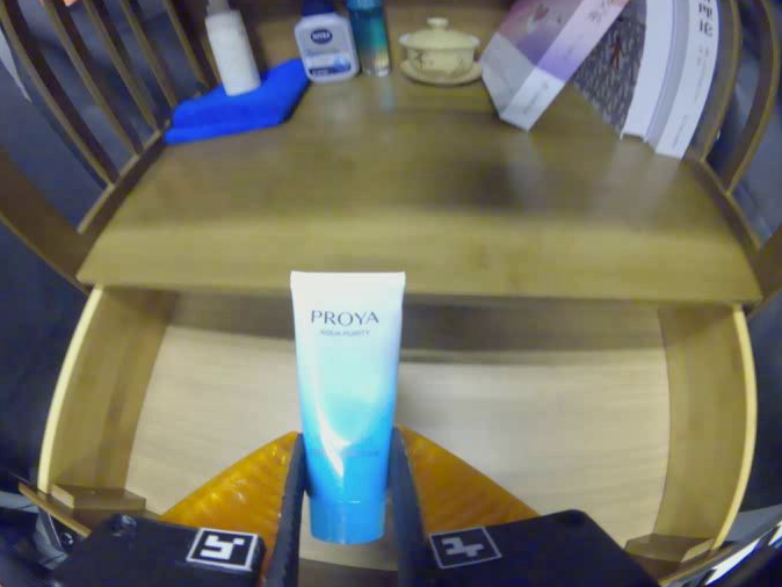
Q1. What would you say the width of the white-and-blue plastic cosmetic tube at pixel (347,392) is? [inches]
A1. The estimated width of the white-and-blue plastic cosmetic tube at pixel (347,392) is 1.3 in.

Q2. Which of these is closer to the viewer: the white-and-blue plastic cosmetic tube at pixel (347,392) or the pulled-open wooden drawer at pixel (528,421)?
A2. Weighing the white-and-blue plastic cosmetic tube at pixel (347,392) against the pulled-open wooden drawer at pixel (528,421) for camera distance, the nearer is the white-and-blue plastic cosmetic tube.

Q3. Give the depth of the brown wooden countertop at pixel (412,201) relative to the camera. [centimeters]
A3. The estimated depth of the brown wooden countertop at pixel (412,201) from the camera is 23.1 cm.

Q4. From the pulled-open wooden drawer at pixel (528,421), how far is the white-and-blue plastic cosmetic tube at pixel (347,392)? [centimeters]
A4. The segment joining the pulled-open wooden drawer at pixel (528,421) and the white-and-blue plastic cosmetic tube at pixel (347,392) has a length of 20.2 cm.

